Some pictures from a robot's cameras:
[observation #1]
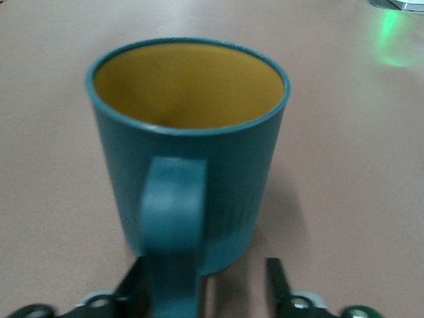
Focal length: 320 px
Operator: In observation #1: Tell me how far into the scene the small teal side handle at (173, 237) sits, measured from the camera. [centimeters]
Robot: 9.5 centimeters
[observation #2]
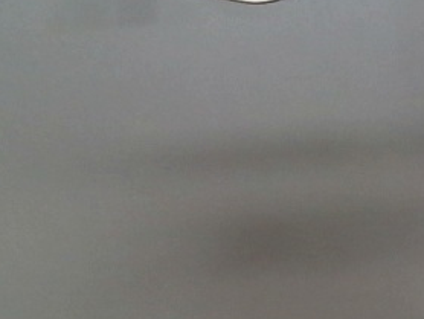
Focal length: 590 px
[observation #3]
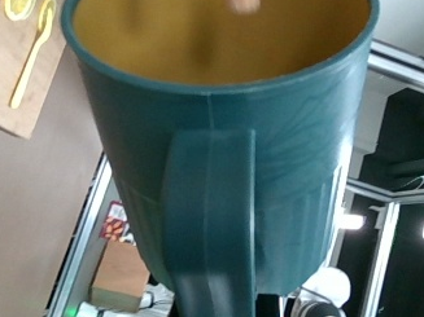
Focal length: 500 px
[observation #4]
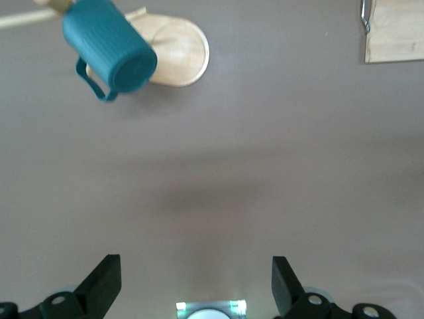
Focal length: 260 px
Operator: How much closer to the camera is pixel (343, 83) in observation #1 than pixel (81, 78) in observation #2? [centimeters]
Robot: 23.4 centimeters
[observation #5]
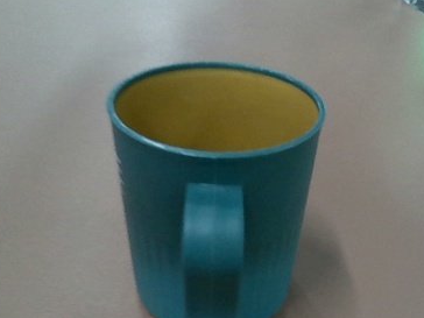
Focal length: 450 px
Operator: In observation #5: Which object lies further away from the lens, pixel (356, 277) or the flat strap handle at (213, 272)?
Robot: pixel (356, 277)
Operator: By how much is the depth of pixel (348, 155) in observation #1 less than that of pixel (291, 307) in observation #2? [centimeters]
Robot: 35.9 centimeters
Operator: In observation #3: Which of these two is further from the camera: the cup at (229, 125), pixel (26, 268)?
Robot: pixel (26, 268)
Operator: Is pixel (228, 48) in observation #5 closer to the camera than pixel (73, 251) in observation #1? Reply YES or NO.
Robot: NO
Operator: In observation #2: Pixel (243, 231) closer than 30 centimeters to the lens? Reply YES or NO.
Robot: NO
